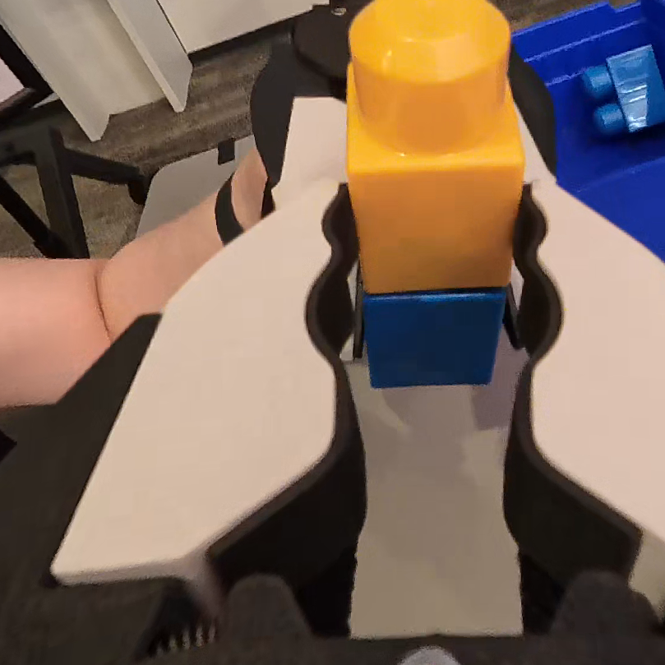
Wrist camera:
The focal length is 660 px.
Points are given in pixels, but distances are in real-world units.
Q1. What's the distance between the point at column 565, row 265 and the point at column 71, row 610? Roughly is fine.
A1. 7 centimetres.

Q2. In terms of depth, which comes first from the camera: the point at column 426, row 24 or the point at column 412, row 650?
A2. The point at column 412, row 650.

Q3. depth of the point at column 311, row 97
Roughly is fine.
A3. 21 centimetres.

Q4. The point at column 370, row 482 is how far from the camera? Roughly is fine.
A4. 42 centimetres.

Q5. Please determine whether the point at column 71, row 610 is closer to the camera than the point at column 565, row 265.
A5. Yep.

Q6. distance camera the point at column 595, row 602
Roughly is fine.
A6. 6 centimetres.

